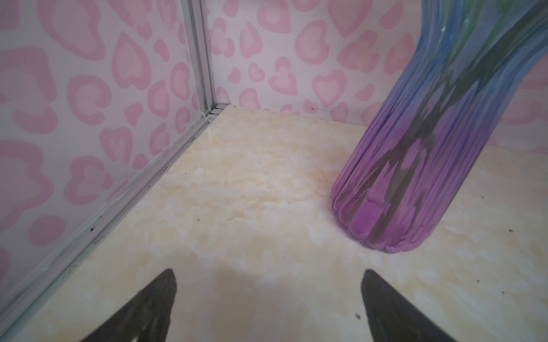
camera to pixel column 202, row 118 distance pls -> 19.3 inches
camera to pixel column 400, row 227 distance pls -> 7.4 inches
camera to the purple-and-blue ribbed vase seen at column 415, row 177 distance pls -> 6.3 inches
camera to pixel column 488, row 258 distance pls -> 8.2 inches
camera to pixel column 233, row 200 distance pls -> 9.9 inches
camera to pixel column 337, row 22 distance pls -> 14.2 inches
